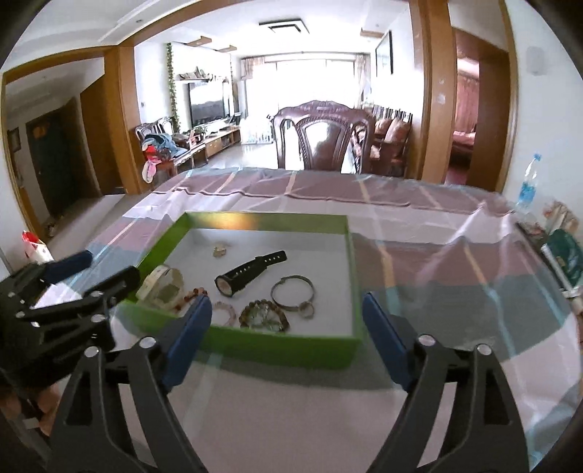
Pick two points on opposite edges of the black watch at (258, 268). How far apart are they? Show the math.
Real span ~ 11.4 cm
Edges: (218, 289), (286, 255)
Apparent span = sqrt((286 - 218)**2 + (289 - 255)**2) = 76 px
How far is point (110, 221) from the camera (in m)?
2.179
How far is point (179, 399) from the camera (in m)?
0.176
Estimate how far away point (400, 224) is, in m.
0.437
